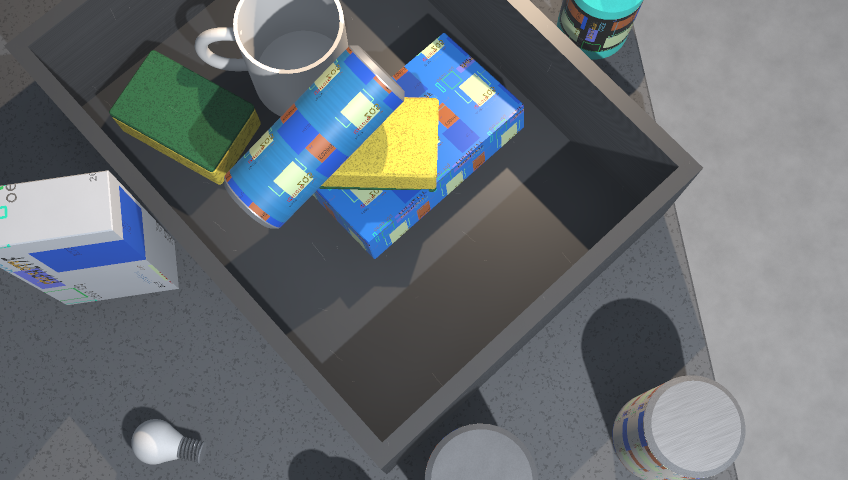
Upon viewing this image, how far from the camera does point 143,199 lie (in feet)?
2.306

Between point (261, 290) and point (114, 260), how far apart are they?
0.447ft

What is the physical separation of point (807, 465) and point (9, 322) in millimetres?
1238

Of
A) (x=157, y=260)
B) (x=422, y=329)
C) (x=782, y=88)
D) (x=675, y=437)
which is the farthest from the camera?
(x=782, y=88)

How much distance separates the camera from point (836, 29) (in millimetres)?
1769

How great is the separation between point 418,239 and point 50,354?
11.79 inches

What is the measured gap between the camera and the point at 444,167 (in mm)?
780

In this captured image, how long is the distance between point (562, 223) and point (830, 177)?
1050mm

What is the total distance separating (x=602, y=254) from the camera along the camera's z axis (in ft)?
2.277

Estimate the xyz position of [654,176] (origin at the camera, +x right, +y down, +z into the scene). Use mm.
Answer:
(169, -47, 754)

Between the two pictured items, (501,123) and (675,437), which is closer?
(675,437)

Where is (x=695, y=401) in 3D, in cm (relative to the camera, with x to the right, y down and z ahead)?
(17.6, 10.5, 66.8)

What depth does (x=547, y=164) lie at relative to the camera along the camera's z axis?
0.833 metres

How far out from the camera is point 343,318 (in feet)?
2.628

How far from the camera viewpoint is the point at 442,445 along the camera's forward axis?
67.3 cm

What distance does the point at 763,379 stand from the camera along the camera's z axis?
1619 mm

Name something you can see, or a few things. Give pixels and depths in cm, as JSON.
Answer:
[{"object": "mug", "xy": [280, 46], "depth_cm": 85.4}, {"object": "sponge", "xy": [185, 116], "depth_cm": 80.1}]
